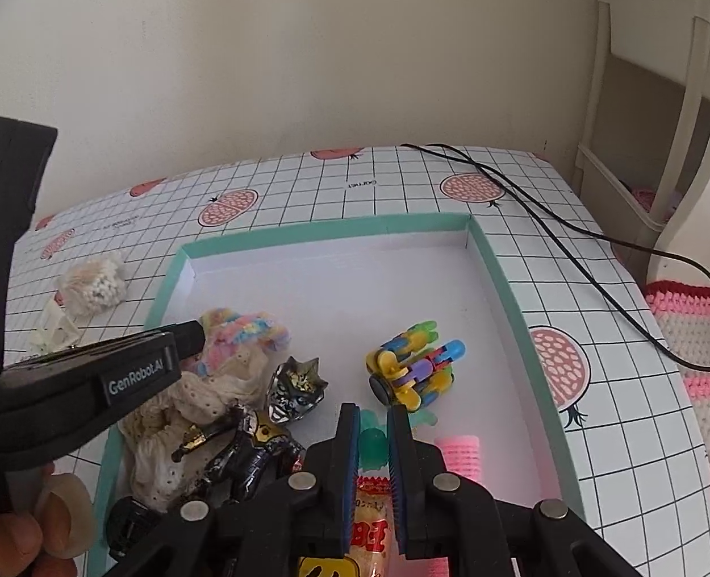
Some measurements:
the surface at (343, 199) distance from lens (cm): 33
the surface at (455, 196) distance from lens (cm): 32
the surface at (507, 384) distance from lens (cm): 18
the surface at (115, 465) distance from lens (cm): 14
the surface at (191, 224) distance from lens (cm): 34
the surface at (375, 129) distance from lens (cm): 46
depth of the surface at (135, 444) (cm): 15
